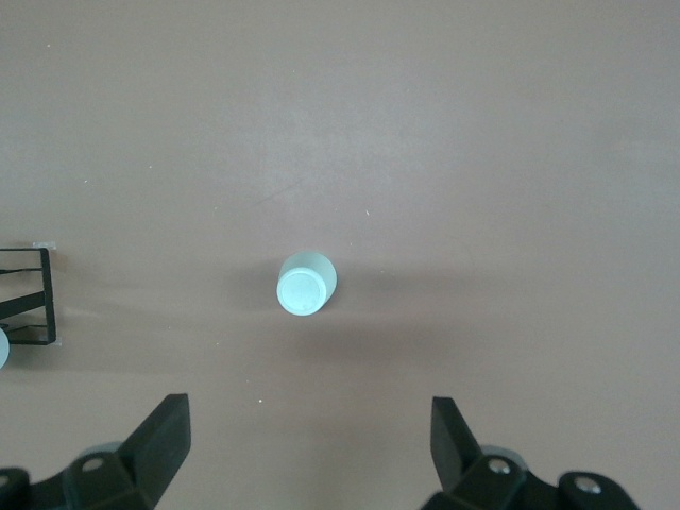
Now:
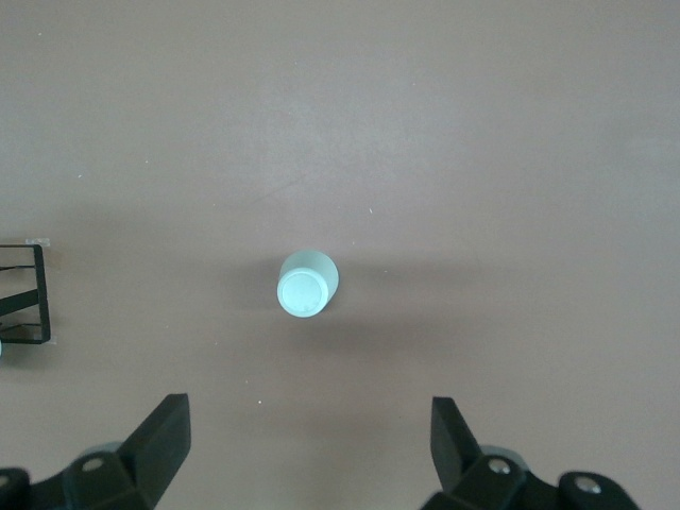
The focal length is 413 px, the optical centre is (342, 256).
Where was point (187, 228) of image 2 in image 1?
[189, 231]
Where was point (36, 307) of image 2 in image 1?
[42, 309]
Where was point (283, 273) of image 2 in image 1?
[282, 273]
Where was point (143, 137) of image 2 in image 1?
[147, 143]
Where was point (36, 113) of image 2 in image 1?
[44, 121]
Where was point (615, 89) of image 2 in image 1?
[602, 94]
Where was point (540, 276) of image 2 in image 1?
[532, 275]
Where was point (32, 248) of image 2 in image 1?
[39, 251]
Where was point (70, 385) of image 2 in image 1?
[75, 385]
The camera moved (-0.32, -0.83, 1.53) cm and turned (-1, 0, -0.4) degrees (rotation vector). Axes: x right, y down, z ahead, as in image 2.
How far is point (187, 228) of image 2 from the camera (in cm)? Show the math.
Same point in image 1: (189, 231)
Lens distortion: small
Without the rotation = (189, 231) rotated by (1, 0, 0.4) degrees = (189, 223)
Shift in y = 223 - 228 = -5 px, too small to triangulate
Depth ≈ 52.5 cm
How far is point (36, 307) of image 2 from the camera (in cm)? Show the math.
Same point in image 1: (42, 309)
Lens distortion: small
Without the rotation = (42, 309) rotated by (1, 0, 0.4) degrees = (42, 300)
Shift in y = 300 - 307 = -7 px, too small to triangulate
Depth ≈ 53.6 cm
